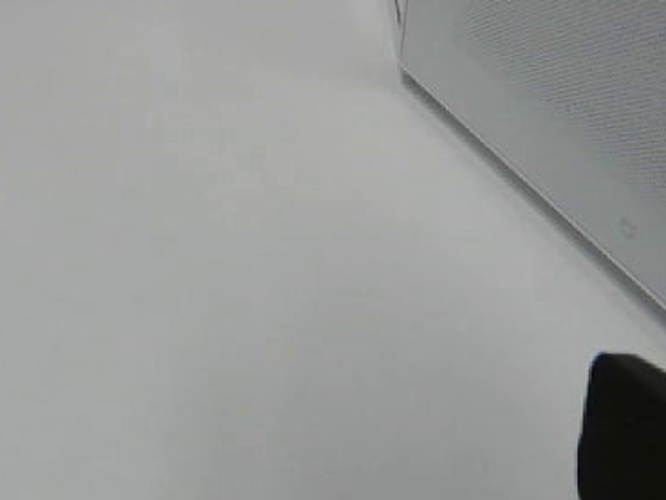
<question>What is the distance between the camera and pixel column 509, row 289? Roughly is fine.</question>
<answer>43 centimetres.</answer>
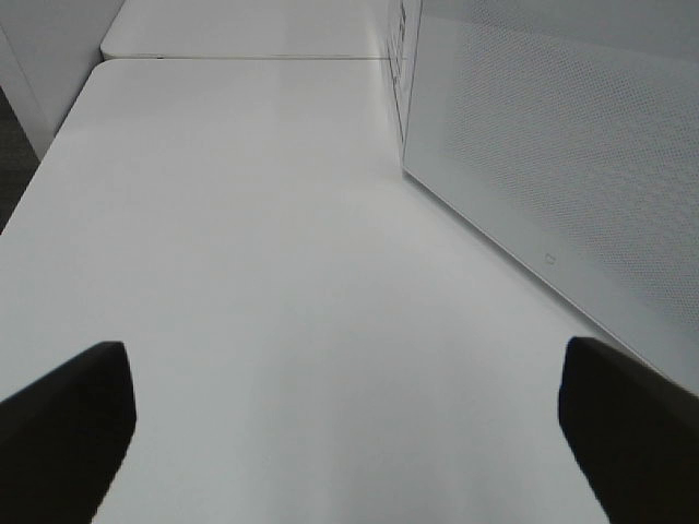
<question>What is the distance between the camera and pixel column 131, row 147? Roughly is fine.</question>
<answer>56 centimetres.</answer>
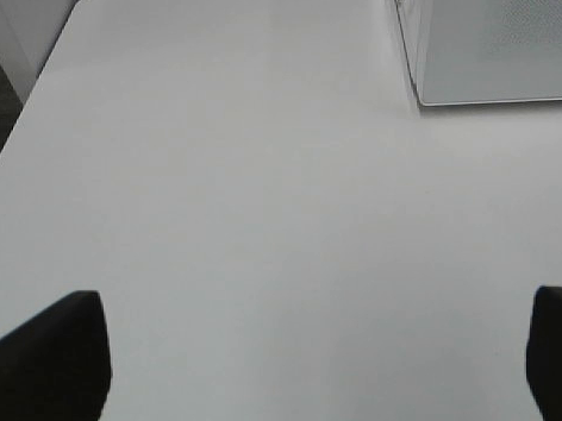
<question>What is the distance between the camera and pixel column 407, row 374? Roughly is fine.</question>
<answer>36 centimetres.</answer>
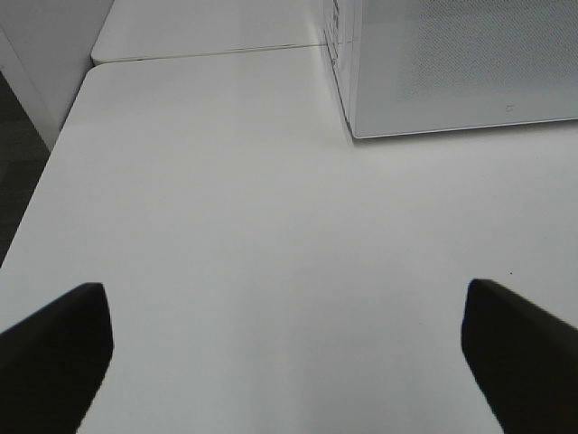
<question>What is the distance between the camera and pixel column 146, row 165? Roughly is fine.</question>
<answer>52 centimetres.</answer>
